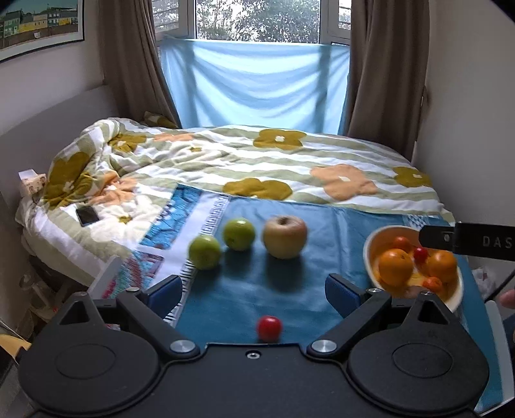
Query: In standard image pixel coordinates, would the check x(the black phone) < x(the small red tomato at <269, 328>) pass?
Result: yes
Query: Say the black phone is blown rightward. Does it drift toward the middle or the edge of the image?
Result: the middle
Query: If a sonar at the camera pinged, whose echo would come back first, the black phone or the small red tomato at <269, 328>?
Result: the small red tomato
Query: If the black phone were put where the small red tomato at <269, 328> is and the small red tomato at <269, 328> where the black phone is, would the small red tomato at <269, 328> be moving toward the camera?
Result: no
